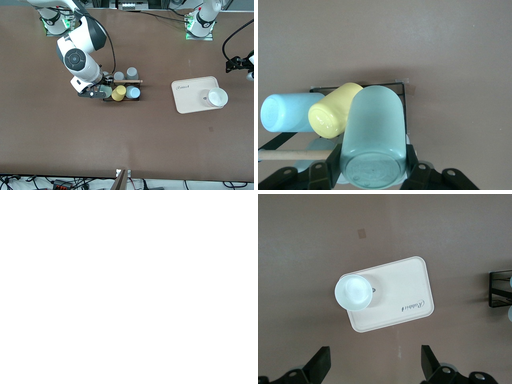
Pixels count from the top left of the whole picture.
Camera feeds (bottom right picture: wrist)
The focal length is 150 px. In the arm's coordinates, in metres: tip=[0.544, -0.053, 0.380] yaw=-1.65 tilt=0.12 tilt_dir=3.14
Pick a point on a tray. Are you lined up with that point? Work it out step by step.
Tray: at (405, 289)
Where the gripper would land: (382, 285)
Offset right in the picture ≈ 0.083 m
Offset up in the picture ≈ -0.017 m
Picture right, in the arm's axes = (cos(yaw), sin(yaw)) = (cos(-1.65), sin(-1.65)) = (-0.079, -0.997)
Picture up, in the arm's axes = (-sin(yaw), cos(yaw)) = (0.997, -0.079)
Move = offset right × picture right + offset up × picture up = 0.083 × (-0.079, -0.997) + (-0.017) × (0.997, -0.079) = (-0.024, -0.081) m
Target = tip + move = (0.544, -0.053) + (-0.024, -0.081) = (0.520, -0.134) m
Distance to move = √((-0.024)² + (-0.081)²) = 0.084 m
Lined up (within 0.02 m)? 0.084 ≥ 0.02, so no
